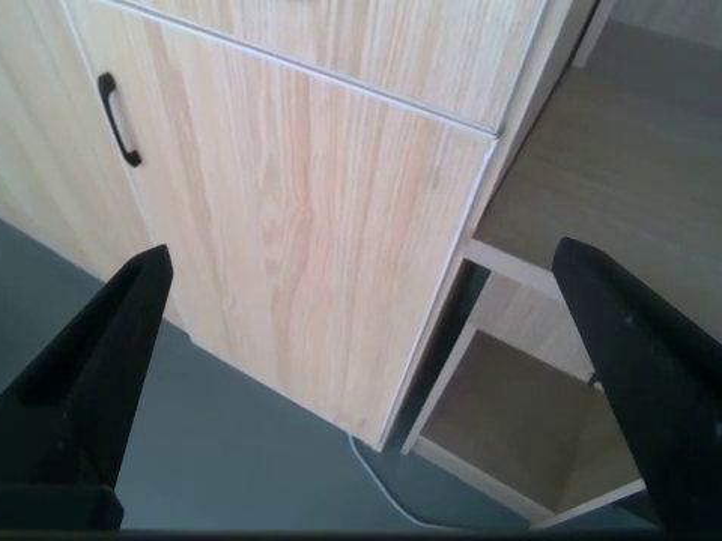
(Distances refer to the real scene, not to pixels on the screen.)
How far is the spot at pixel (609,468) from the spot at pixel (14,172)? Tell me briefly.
Estimated: 45.0 inches.
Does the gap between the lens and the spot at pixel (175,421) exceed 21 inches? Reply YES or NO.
YES.
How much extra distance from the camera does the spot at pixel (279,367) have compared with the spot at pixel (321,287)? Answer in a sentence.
The spot at pixel (279,367) sits 10.2 inches further back.
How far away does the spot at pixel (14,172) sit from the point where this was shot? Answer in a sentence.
It's 34.4 inches away.
